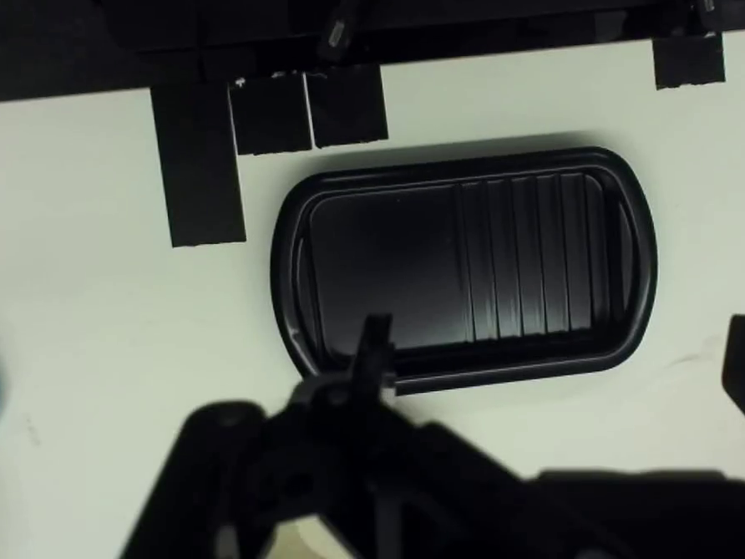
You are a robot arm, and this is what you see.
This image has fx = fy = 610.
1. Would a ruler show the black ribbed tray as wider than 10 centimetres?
yes
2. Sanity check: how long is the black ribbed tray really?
27.0 centimetres
